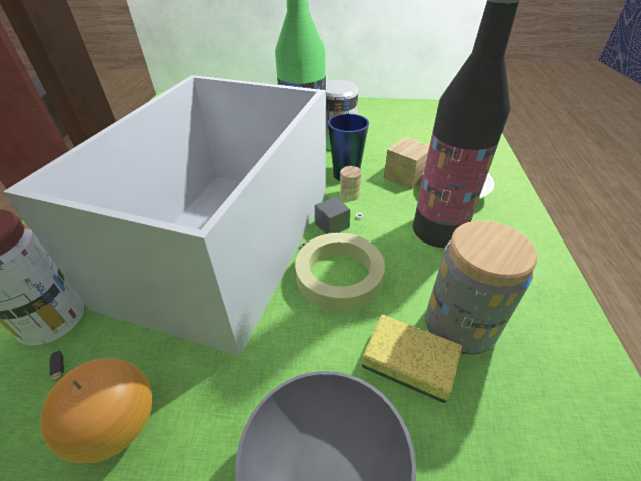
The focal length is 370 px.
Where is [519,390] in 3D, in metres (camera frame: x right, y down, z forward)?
(0.195, 0.147, 0.360)

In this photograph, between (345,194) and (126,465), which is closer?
(126,465)

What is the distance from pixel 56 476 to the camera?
310 mm

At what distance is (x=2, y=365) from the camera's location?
1.264ft

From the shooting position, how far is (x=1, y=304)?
0.348m

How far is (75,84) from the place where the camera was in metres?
2.154

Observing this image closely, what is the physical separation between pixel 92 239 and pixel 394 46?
0.740m

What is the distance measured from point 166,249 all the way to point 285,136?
17.2 centimetres

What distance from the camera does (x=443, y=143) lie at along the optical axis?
418 mm

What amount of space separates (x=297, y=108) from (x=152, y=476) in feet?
1.445

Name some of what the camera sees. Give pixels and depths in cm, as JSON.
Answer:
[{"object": "plug", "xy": [56, 365], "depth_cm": 37.7}, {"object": "cylinder", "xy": [350, 183], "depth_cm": 56.4}, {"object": "cube", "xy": [406, 162], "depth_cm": 58.5}]

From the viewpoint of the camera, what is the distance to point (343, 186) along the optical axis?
574 millimetres

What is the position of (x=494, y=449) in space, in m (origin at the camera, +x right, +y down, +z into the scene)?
(0.152, 0.183, 0.322)

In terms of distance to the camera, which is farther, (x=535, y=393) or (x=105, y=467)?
(x=535, y=393)

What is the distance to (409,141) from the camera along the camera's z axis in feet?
2.017

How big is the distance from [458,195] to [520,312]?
0.153 m

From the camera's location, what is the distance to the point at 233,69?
2.873 ft

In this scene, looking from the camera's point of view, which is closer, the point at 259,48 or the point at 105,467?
the point at 105,467
